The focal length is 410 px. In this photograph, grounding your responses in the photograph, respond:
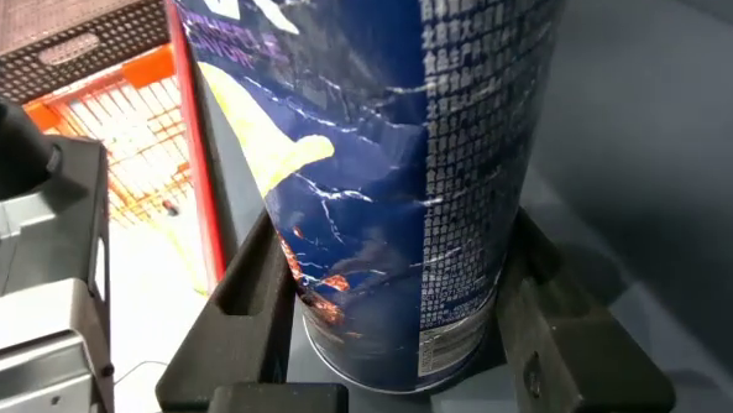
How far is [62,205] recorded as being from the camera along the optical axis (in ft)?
1.334

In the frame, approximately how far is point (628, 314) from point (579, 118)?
0.365ft

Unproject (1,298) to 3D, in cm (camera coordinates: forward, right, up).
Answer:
(32.8, -30.1, -7.6)

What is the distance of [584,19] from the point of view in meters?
0.273

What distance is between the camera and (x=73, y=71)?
1.936 feet

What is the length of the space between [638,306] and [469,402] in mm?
77

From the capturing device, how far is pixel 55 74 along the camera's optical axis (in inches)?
22.98

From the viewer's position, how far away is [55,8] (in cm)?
60.2

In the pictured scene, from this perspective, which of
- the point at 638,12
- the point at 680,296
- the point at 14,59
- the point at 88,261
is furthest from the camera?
the point at 14,59

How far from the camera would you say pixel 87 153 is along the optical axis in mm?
465

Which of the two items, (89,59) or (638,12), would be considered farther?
(89,59)

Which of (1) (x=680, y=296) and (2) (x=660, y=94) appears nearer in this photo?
(1) (x=680, y=296)

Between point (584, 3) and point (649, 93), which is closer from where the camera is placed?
point (649, 93)

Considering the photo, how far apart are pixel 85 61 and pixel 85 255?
0.369 m

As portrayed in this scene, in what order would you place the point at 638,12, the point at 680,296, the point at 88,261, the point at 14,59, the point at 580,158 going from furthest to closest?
the point at 14,59 → the point at 88,261 → the point at 638,12 → the point at 580,158 → the point at 680,296

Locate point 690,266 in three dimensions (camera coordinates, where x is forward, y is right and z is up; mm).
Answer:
(163, 131, -24)

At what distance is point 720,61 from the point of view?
0.225 m

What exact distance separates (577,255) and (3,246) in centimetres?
46.8

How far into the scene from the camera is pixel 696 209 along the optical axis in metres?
0.177

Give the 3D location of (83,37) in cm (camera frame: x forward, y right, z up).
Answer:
(57.0, -40.6, 24.2)

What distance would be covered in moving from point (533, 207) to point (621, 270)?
1.75 inches

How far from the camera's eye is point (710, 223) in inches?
6.80

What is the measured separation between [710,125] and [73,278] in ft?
1.533
